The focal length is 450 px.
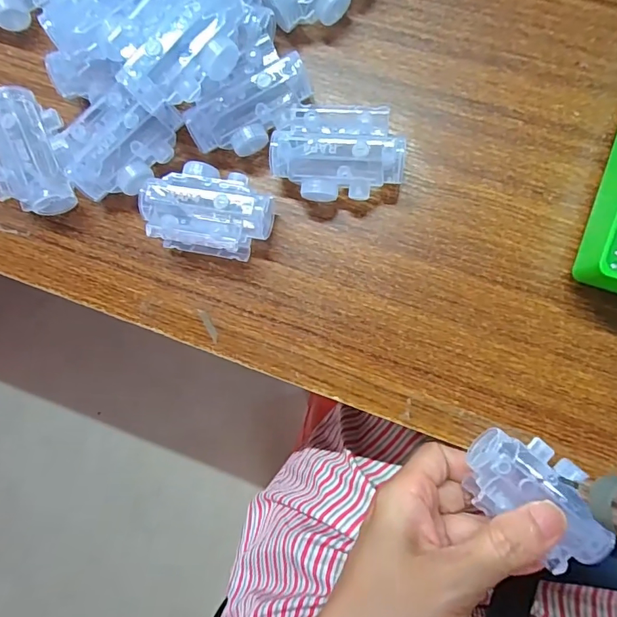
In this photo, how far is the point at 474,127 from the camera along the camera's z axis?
24.5 centimetres

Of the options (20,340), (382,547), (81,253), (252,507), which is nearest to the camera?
(382,547)

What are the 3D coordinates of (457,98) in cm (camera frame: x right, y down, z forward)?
(8.2, -11.6, 24.8)

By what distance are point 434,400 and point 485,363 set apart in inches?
1.34

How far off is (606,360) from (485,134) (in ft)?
0.45

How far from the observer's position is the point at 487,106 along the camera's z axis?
9.66 inches

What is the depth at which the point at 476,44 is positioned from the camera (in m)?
0.25

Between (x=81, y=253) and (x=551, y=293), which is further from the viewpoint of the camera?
(x=81, y=253)

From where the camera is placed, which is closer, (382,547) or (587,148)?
(382,547)

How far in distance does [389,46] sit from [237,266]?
151mm

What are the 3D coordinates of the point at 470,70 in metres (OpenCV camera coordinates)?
(0.090, -0.131, 0.247)

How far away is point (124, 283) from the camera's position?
26.3 centimetres

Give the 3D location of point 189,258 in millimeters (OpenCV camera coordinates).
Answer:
(-70, -29, 261)

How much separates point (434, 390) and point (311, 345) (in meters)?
0.07

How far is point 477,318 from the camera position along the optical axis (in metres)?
0.24

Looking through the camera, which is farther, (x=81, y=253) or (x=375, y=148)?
(x=81, y=253)

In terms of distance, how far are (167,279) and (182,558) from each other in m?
0.94

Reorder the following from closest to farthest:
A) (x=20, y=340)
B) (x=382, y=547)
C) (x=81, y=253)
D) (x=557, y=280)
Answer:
(x=382, y=547), (x=557, y=280), (x=81, y=253), (x=20, y=340)

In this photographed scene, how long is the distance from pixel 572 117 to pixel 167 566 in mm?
1102

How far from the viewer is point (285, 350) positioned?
0.25 m

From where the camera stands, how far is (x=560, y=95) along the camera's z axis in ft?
0.79

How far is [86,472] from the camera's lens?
3.216ft

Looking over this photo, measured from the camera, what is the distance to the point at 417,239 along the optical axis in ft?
0.81
